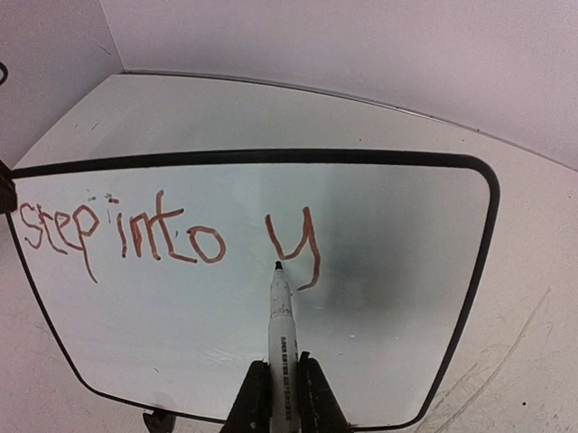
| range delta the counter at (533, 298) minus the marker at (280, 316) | 6 inches |
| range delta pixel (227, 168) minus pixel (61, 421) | -4 inches |
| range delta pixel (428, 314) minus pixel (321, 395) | 3 inches |
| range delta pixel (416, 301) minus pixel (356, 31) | -11 inches |
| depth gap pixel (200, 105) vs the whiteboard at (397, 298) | 14 inches |
